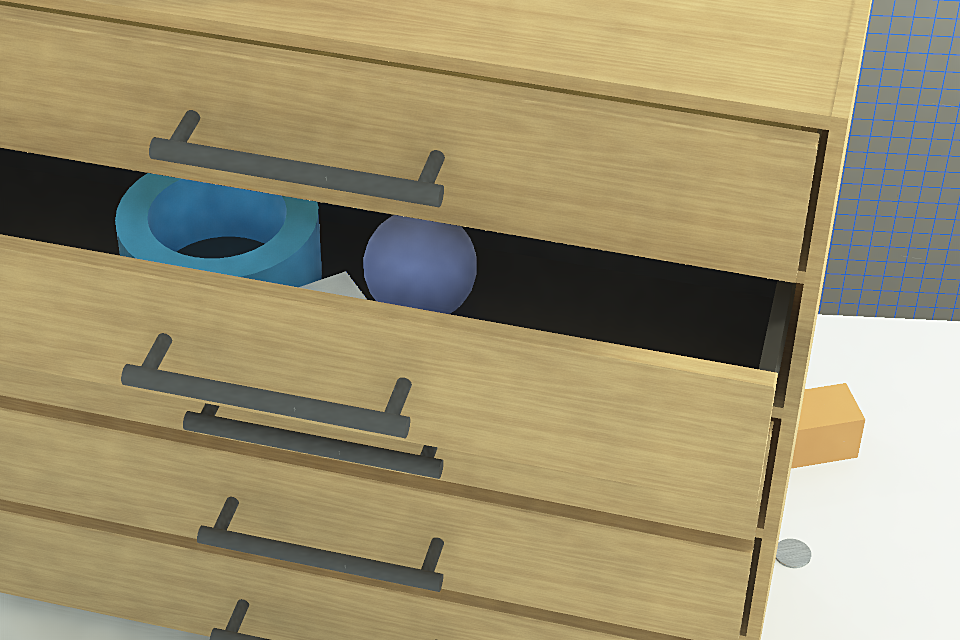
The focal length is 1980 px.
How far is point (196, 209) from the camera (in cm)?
113.0
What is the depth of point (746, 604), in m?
1.202
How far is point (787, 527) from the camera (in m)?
1.388
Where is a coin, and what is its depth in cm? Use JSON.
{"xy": [793, 553], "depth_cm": 136.7}
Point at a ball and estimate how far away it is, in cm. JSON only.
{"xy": [420, 264], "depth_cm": 105.4}
